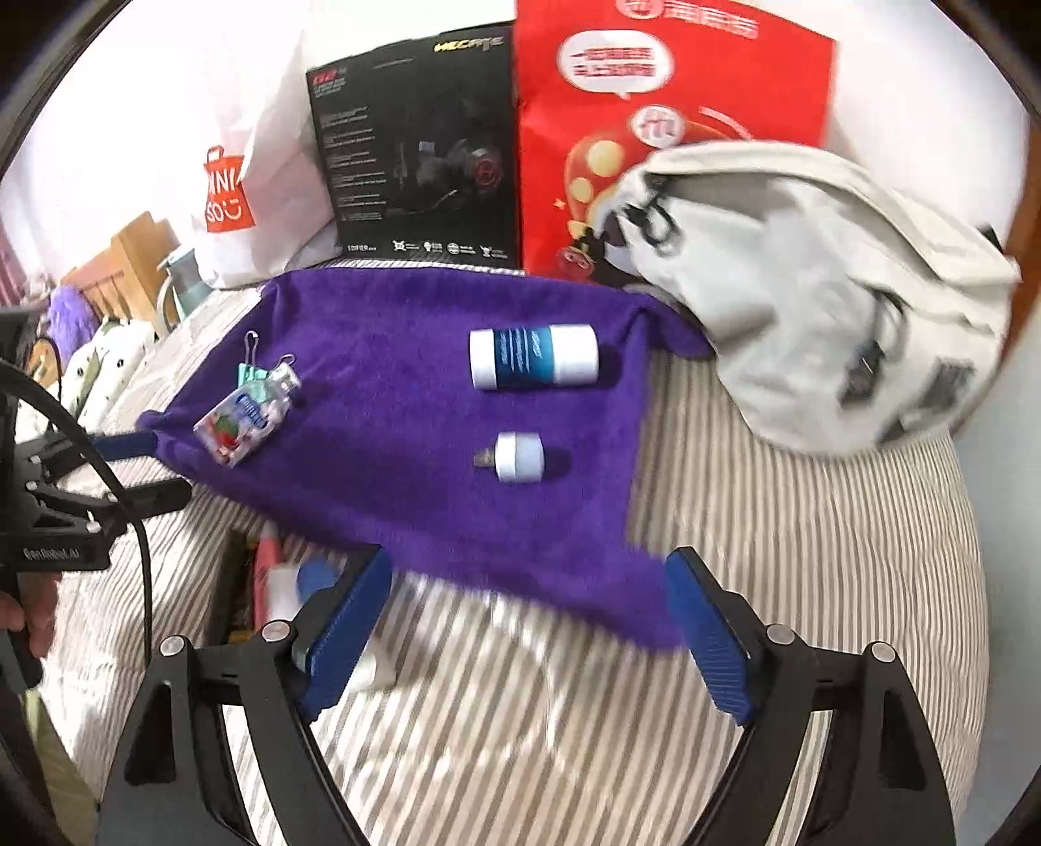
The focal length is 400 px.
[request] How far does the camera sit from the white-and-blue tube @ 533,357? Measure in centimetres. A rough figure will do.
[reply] 23 cm
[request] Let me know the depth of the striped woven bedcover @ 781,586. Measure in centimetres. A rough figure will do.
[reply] 17 cm
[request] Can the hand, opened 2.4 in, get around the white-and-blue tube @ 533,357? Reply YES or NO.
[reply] YES
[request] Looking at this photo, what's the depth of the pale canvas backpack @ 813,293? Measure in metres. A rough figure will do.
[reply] 0.15 m
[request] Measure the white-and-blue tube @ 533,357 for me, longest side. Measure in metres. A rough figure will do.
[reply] 0.08 m
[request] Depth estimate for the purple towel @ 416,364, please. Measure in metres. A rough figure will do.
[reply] 0.27 m
